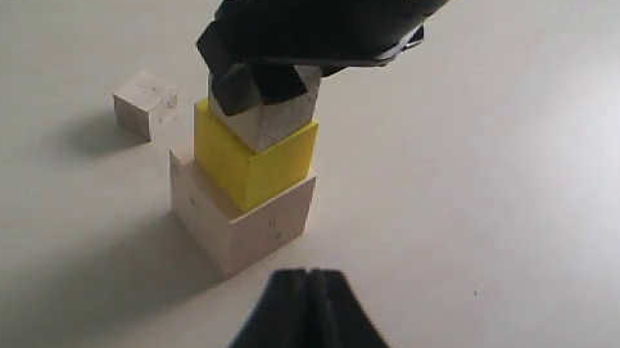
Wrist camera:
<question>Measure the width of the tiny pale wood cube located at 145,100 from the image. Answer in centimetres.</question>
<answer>5.1 centimetres</answer>
